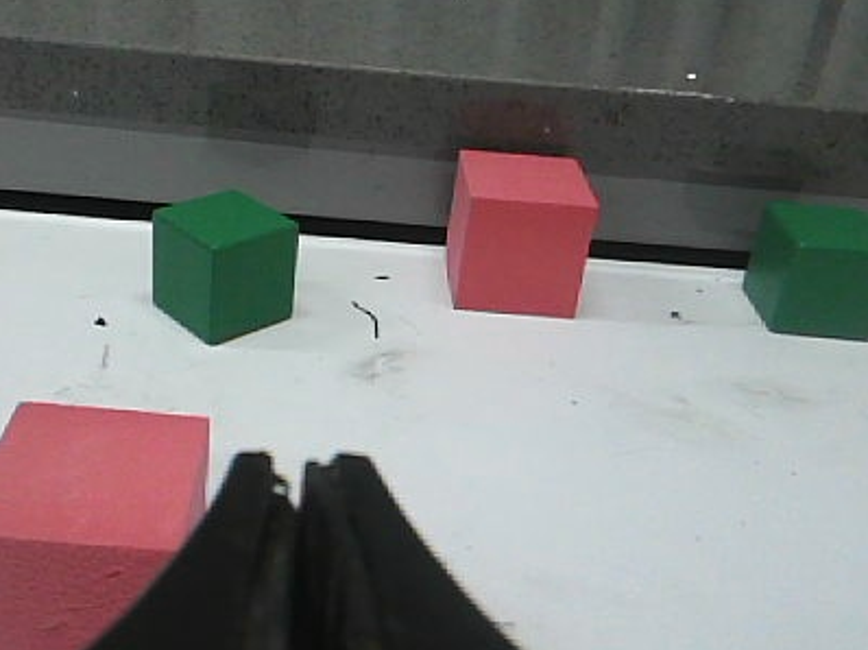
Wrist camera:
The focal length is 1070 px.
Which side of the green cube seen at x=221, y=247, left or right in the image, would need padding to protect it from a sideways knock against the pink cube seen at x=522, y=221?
right
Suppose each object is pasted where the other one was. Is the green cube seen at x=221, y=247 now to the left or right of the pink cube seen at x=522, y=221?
right
